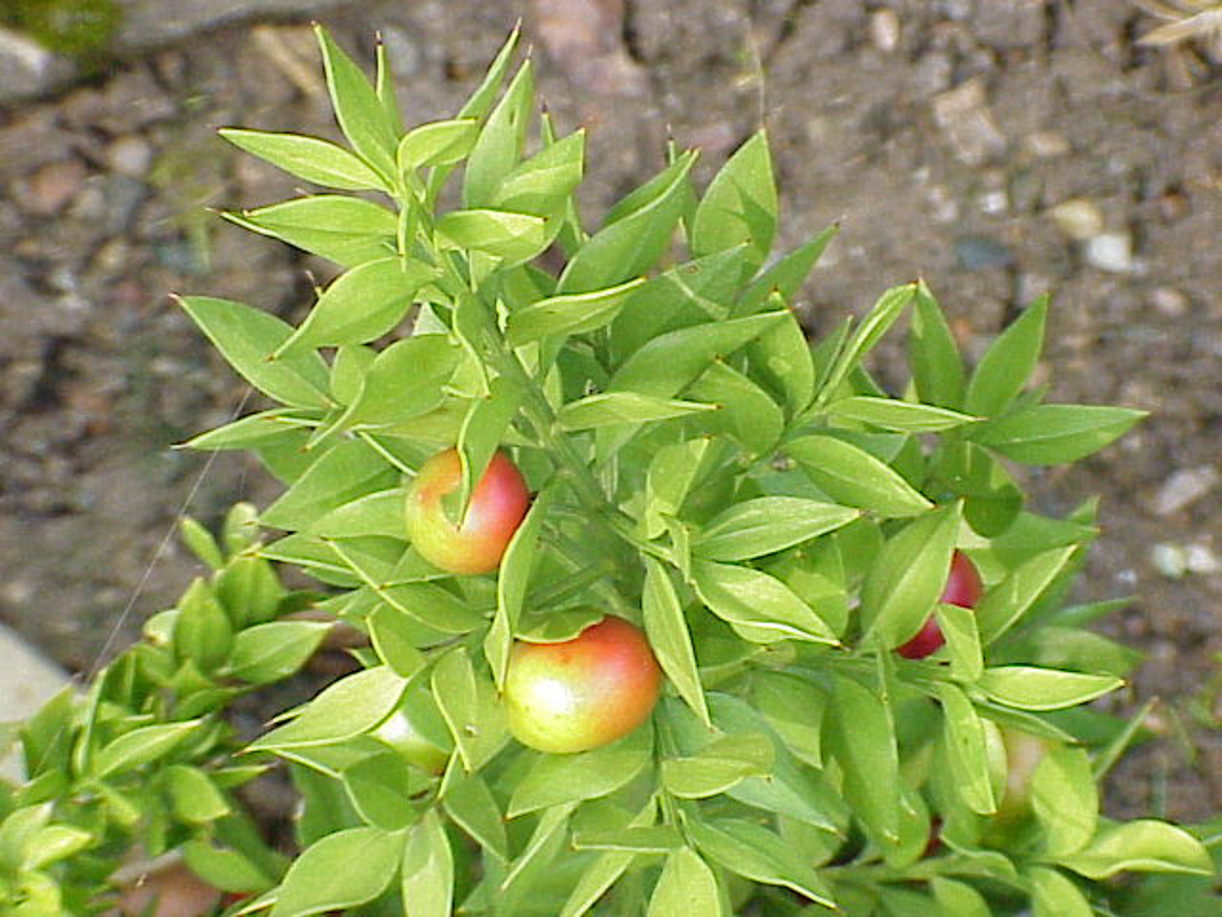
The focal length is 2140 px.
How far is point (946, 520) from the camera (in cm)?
20.4
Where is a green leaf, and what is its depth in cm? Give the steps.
Position in the image: (514, 587)
Opposite edges: (497, 686), (545, 490)
Size in the image = sqrt((545 - 497)^2 + (686 - 490)^2) = 202 px
Physical size: about 1.6 cm
Depth = focal length * physical size / size in the image = 2140 * 1.6 / 202 = 17.0 cm
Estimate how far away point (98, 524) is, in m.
0.34
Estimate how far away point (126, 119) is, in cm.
37.3
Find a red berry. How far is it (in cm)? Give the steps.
Position in the image: (581, 688)
Opposite edges: (508, 717), (655, 660)
Size in the image = sqrt((655 - 508)^2 + (717 - 660)^2) = 158 px
Physical size: about 1.4 cm
Depth = focal length * physical size / size in the image = 2140 * 1.4 / 158 = 19.0 cm
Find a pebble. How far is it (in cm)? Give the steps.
Position in the image: (969, 123)
Opposite edges: (953, 88), (986, 159)
Size in the image = sqrt((986 - 953)^2 + (159 - 88)^2) = 78 px
Physical size: about 1.3 cm
Depth = focal length * physical size / size in the image = 2140 * 1.3 / 78 = 35.7 cm
